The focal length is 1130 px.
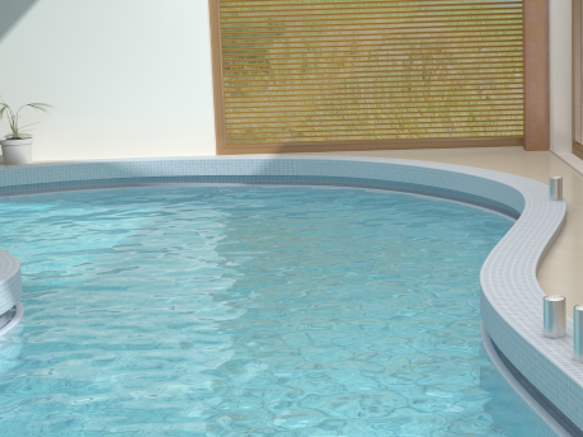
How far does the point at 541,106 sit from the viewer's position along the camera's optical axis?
13973mm

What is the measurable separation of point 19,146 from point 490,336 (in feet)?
30.2

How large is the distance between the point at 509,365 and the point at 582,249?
6.76 feet

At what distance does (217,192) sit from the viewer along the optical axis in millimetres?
13421

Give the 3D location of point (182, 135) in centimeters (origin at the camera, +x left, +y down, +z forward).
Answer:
(141, -108, 1472)

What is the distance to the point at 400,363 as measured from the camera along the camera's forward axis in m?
6.47

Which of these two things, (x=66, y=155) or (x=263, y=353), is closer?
(x=263, y=353)

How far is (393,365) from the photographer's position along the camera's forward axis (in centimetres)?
645

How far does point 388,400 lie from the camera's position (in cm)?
586

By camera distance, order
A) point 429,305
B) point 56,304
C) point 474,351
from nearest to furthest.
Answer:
point 474,351 → point 429,305 → point 56,304

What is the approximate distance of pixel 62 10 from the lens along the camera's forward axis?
14560 mm

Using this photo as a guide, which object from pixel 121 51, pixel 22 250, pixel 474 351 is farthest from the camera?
pixel 121 51

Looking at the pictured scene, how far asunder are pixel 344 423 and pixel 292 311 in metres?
2.23

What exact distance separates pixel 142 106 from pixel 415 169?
4.06 meters

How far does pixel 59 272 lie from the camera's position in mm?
9354

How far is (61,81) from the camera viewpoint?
14.7 meters

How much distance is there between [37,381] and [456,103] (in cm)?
1577

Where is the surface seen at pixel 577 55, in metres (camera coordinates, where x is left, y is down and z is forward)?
(-3.45, -1.97, 13.39)

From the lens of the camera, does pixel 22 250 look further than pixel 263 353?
Yes

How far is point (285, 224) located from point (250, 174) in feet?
9.18

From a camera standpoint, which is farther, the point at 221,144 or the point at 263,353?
the point at 221,144

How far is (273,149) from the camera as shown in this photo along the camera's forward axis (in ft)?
48.6

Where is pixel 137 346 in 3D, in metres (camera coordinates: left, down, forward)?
(0.95, 0.79, 7.10)
